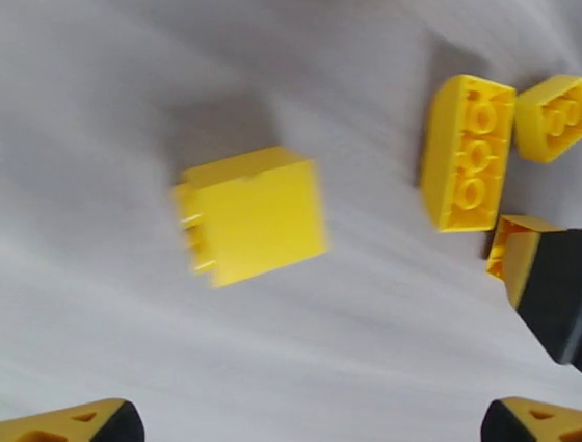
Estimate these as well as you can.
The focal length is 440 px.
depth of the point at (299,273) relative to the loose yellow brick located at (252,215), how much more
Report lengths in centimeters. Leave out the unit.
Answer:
4.8
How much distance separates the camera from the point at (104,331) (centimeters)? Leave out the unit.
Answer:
15.5
